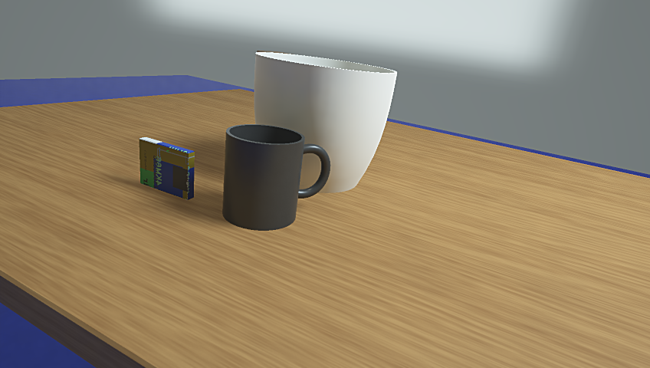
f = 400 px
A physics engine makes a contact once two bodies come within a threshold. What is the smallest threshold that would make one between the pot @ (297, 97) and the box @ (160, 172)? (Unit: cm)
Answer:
about 9.4 cm
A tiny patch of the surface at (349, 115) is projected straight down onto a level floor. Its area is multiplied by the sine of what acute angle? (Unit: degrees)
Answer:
about 4°
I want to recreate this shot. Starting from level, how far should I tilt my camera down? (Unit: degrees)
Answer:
about 20°
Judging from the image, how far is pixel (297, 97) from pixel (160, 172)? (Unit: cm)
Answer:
about 16.9 cm
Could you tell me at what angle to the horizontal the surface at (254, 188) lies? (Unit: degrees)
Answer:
about 90°
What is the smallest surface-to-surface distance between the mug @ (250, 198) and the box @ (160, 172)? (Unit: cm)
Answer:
about 3.9 cm
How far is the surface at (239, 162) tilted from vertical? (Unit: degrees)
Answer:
about 0°
